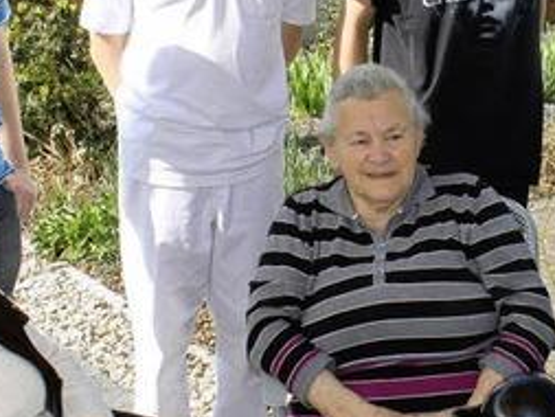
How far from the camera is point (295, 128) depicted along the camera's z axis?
784cm

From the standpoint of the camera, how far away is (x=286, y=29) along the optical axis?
3.83 metres

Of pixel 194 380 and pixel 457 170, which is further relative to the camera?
pixel 194 380

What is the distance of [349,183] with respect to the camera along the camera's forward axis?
9.56 feet

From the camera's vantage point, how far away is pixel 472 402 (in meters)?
2.79

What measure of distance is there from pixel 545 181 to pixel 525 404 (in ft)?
20.6

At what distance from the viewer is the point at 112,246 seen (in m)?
6.11

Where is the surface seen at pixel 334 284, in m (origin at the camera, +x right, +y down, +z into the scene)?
(0.13, 0.17, 2.86)

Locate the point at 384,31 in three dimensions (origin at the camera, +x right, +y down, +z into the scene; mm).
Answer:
(308, -507, 3588)

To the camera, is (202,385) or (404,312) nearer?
(404,312)

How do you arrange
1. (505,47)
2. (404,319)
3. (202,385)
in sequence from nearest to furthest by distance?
(404,319), (505,47), (202,385)

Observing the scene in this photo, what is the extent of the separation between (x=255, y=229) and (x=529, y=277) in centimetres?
93

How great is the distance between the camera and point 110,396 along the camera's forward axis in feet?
15.2

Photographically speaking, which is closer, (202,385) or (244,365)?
(244,365)

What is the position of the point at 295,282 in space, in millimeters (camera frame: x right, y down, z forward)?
(41, 166, 2874)

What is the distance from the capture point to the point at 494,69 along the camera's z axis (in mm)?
3419

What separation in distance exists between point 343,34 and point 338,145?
0.78 metres

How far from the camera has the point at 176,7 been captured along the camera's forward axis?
3392mm

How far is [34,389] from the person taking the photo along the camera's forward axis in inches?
100

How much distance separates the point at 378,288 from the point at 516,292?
1.04 feet

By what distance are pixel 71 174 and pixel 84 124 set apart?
45cm

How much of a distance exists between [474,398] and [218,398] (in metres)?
1.10

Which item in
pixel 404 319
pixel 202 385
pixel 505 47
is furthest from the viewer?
pixel 202 385
